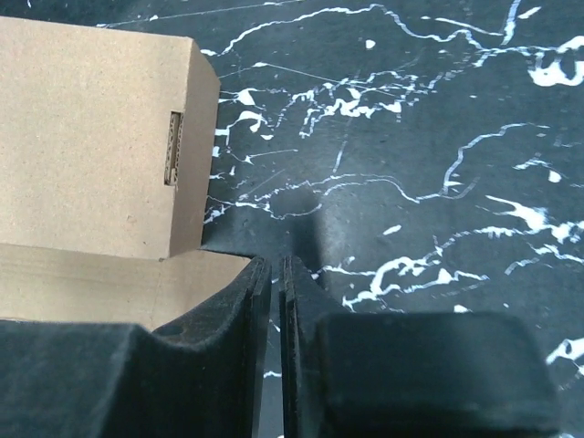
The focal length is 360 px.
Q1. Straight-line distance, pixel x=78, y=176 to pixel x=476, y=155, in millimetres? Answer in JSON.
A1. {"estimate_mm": 197}

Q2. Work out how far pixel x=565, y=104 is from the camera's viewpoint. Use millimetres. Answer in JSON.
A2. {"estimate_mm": 196}

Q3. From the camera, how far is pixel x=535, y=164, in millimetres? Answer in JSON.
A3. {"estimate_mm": 197}

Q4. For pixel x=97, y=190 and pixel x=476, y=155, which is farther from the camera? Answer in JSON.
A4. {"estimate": "pixel x=476, y=155"}

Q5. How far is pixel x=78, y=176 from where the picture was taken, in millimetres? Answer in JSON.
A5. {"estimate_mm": 145}

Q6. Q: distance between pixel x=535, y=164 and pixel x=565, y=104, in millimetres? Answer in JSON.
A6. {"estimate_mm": 37}

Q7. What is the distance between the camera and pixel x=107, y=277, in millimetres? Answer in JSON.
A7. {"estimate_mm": 199}

